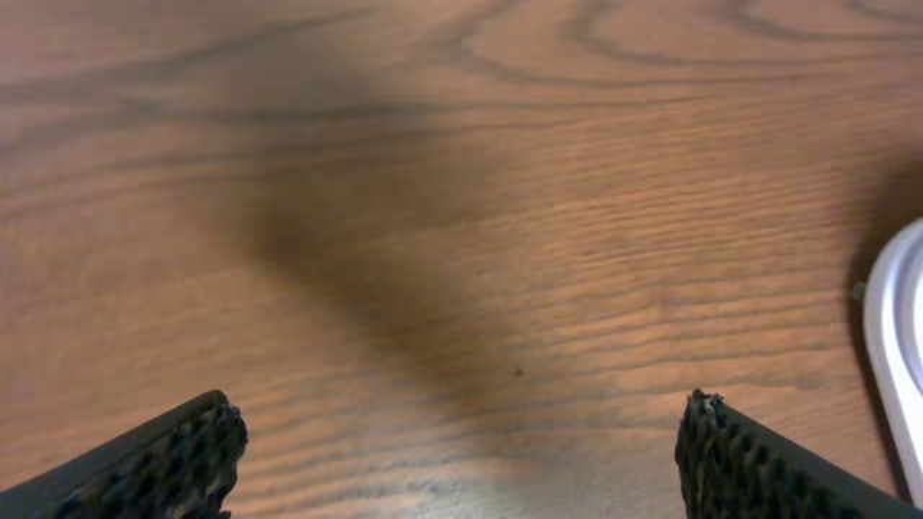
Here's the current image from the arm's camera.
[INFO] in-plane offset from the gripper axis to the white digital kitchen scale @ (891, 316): Right 24.4 centimeters / down 7.3 centimeters.
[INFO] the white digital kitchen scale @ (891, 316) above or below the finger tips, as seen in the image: Above.
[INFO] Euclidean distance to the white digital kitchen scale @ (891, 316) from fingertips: 29.7 centimeters.
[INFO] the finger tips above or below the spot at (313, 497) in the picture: Above.
